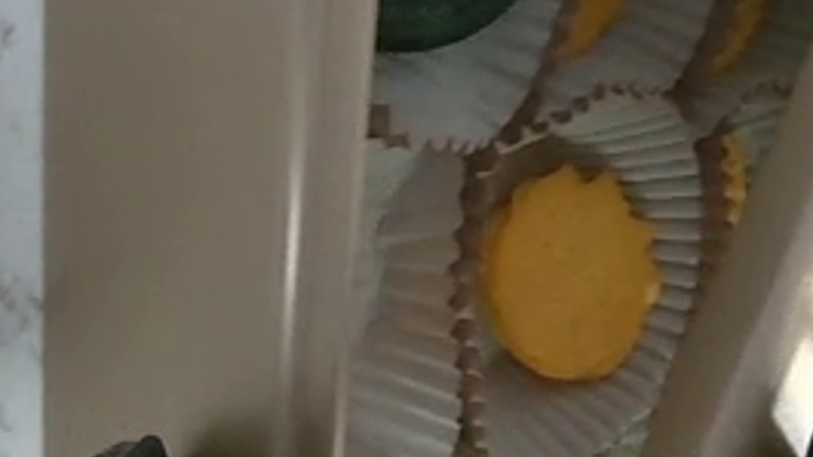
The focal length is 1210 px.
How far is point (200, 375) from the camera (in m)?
0.148
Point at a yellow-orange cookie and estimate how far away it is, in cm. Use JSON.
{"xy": [569, 253], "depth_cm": 23.5}
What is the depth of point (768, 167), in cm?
15.4
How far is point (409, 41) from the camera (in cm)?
18.6
